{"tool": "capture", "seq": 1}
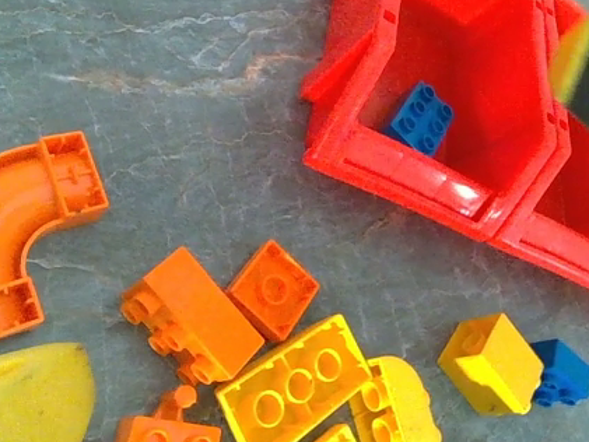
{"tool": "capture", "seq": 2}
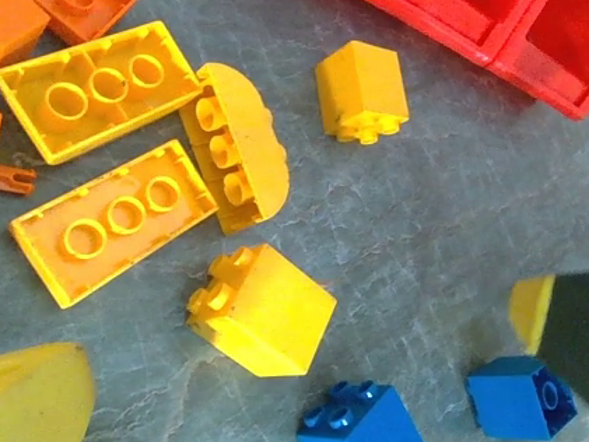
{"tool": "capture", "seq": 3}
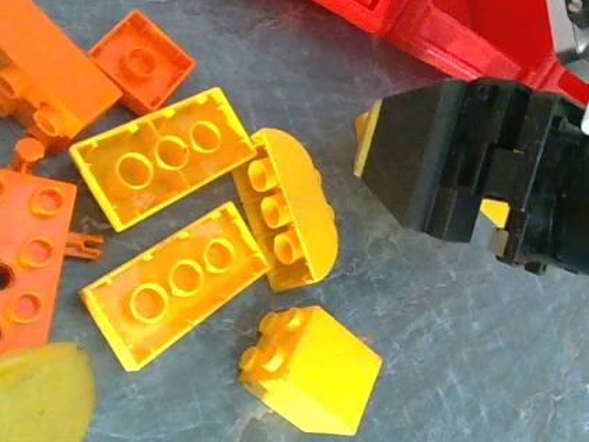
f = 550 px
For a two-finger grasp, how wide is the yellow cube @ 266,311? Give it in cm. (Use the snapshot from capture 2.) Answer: Approximately 5.1 centimetres.
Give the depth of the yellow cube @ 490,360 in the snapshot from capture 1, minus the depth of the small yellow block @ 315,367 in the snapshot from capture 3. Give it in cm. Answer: 7.2 centimetres.
